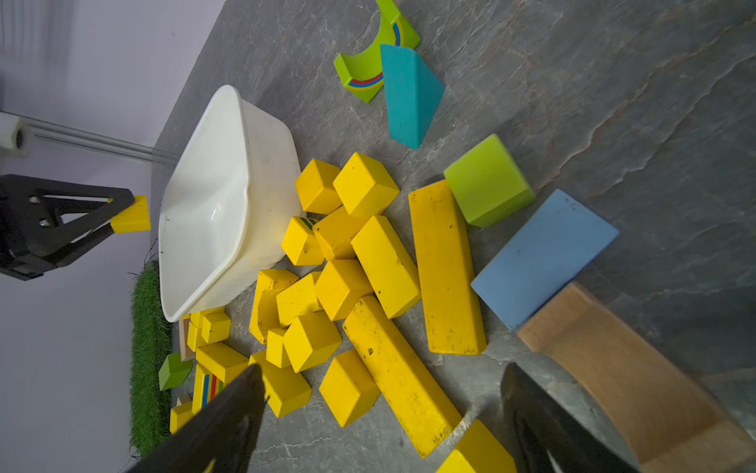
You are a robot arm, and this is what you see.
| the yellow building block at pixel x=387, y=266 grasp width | 33 millimeters. |
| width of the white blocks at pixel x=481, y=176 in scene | White blocks not found. |
